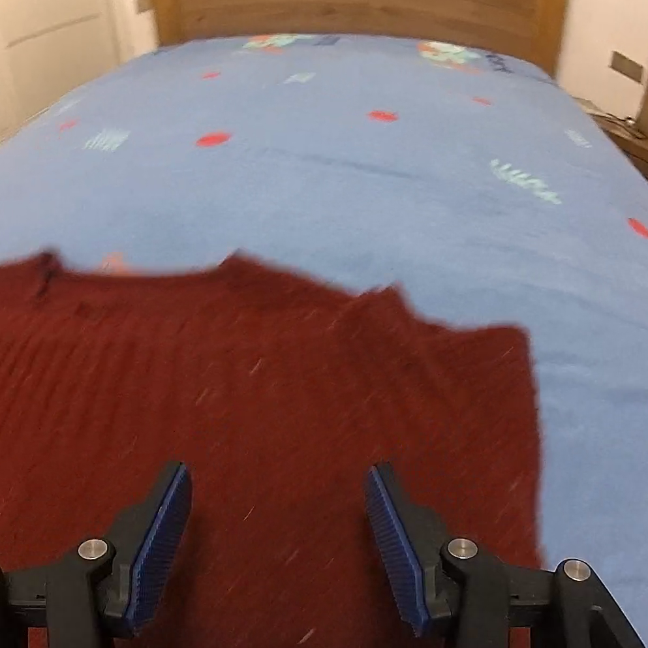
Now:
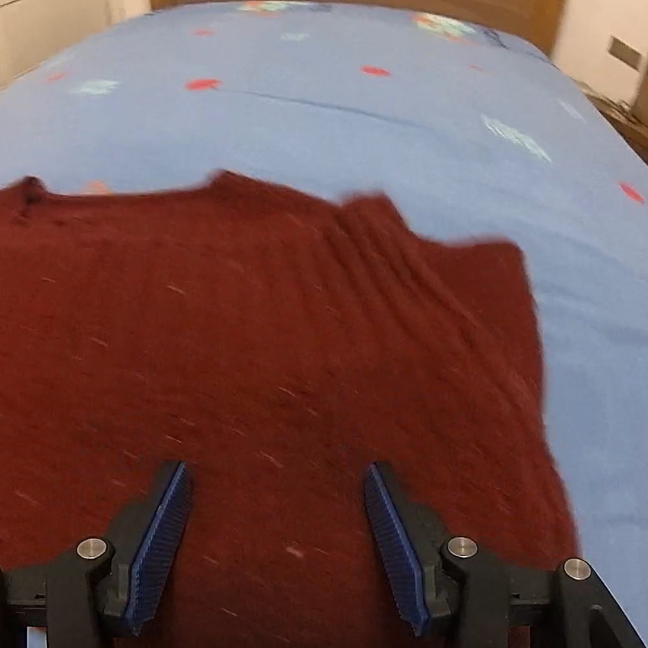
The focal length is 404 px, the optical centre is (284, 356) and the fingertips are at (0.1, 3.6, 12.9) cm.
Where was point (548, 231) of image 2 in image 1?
[555, 290]
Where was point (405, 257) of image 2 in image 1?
[415, 347]
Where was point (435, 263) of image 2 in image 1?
[443, 350]
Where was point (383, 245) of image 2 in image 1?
[390, 339]
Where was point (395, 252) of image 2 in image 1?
[406, 344]
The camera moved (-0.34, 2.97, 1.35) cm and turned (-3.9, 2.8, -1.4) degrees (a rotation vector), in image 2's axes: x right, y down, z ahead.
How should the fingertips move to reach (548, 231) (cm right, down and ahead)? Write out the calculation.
Match in image 1: (555, 290)
Lens distortion: too large to triangulate
Depth by eye ≈ 23.6 cm
Right of the camera ≈ 19.1 cm
Down from the camera ≈ -9.0 cm
Offset = (right, down, depth) - fingertips = (19.1, -9.0, 23.6) - (0.1, 3.6, 12.9) = (19.0, -12.6, 10.7) cm
Between the fingers? no
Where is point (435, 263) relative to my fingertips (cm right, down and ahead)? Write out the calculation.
Match in image 1: (443, 350)
Lens distortion: too large to triangulate
Depth by eye ≈ 16.8 cm
Right of the camera ≈ 6.7 cm
Down from the camera ≈ -4.1 cm
Offset = (right, down, depth) - fingertips = (6.7, -4.1, 16.8) - (0.1, 3.6, 12.9) = (6.6, -7.7, 3.9) cm
Between the fingers? no
